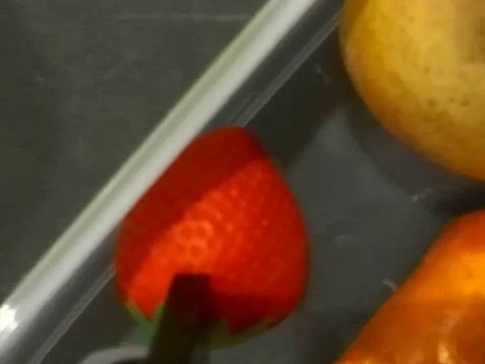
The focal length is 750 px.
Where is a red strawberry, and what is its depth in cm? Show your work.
Pixel: (226, 218)
Endpoints: (152, 187), (290, 313)
Span in the image = sqrt((290 - 152)^2 + (313 - 187)^2) = 187 px
Actual span ≈ 4.2 cm
Distance from the camera = focal length * actual span / span in the image = 750 * 4.2 / 187 = 16.8 cm
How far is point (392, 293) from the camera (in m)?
0.21
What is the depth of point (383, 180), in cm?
20.0
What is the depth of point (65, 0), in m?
0.18
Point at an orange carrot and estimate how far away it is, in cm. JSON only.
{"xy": [481, 310], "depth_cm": 17.1}
